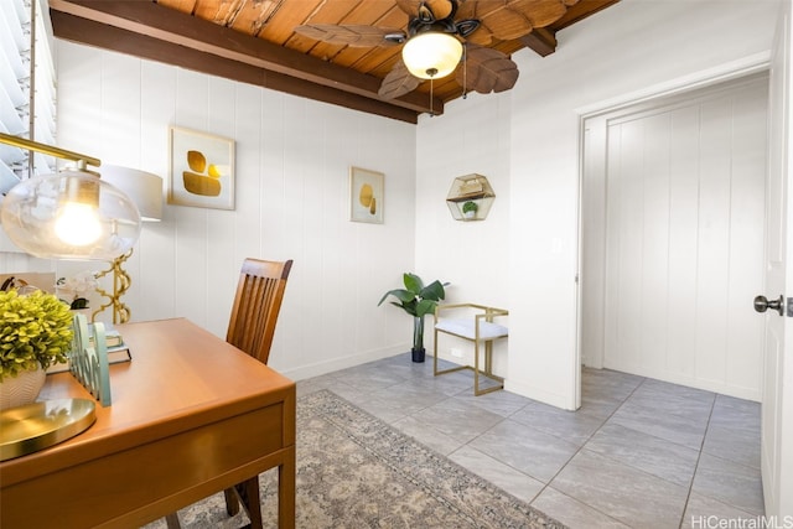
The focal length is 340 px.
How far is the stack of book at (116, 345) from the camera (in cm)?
100.2
